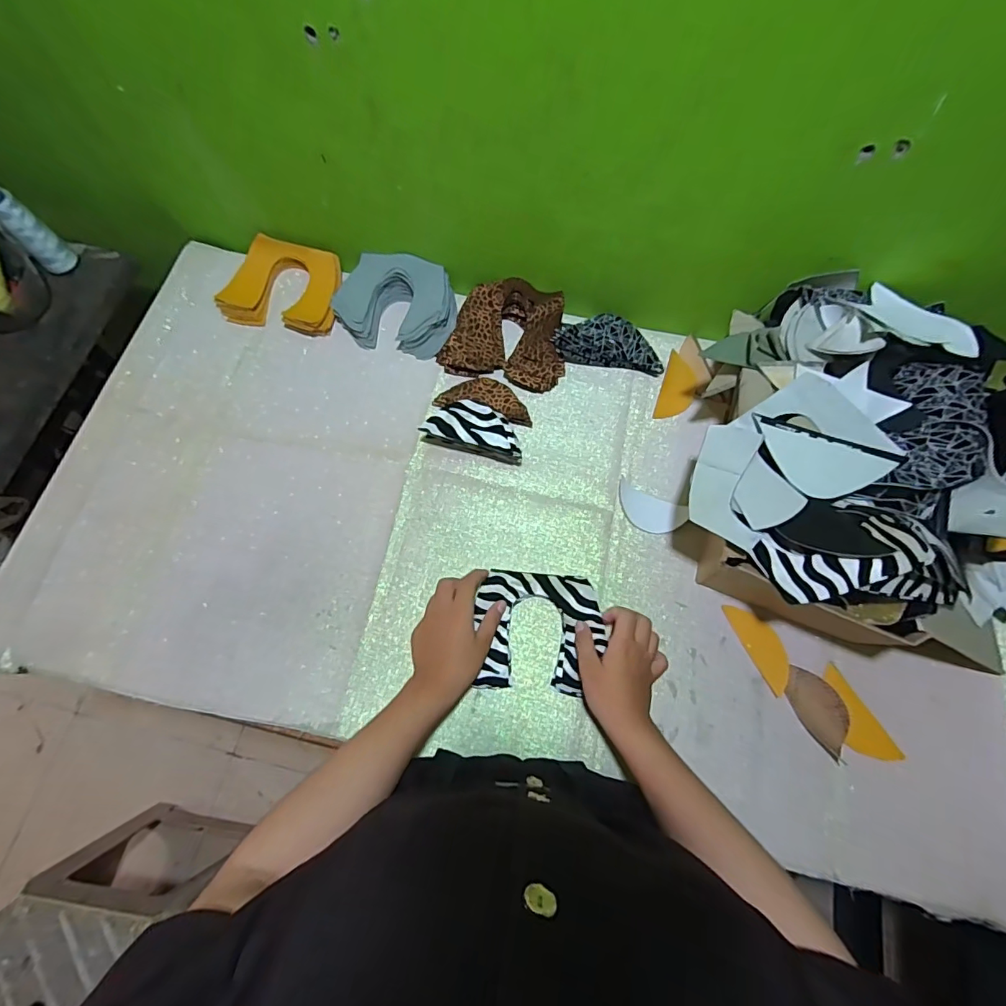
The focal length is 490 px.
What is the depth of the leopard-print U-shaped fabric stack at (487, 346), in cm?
66.6
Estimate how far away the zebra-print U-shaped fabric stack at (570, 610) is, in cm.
54.1
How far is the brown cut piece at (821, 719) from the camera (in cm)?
52.8
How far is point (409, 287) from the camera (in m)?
0.655
